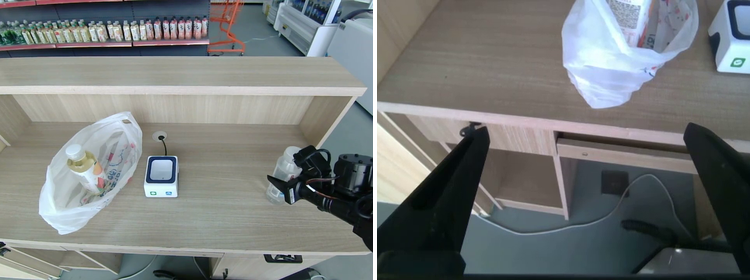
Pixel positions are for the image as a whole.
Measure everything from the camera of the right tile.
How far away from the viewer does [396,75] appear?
1.553 ft

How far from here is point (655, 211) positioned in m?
1.027

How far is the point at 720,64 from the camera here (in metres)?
0.426

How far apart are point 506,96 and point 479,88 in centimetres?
5.4

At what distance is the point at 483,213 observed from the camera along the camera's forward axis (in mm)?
1013

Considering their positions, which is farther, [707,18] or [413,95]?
[707,18]

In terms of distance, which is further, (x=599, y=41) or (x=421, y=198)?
(x=599, y=41)

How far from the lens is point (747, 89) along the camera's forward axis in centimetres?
41.9

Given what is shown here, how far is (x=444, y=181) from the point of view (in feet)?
0.303

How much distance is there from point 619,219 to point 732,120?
71.8 cm

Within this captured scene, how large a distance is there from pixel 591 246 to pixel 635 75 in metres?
0.770

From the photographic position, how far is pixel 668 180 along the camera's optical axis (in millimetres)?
1093

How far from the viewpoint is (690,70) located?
0.449 meters

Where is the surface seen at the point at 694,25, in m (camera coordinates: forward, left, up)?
(0.429, -0.219, 0.190)

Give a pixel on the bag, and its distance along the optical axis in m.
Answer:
(625, 46), 0.304 m

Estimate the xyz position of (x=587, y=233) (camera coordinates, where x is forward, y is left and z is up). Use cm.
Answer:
(99.4, -9.3, -36.6)

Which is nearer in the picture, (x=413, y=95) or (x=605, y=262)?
(x=413, y=95)

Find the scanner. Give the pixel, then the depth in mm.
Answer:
(748, 35), 401 mm

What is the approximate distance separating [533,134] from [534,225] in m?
0.651
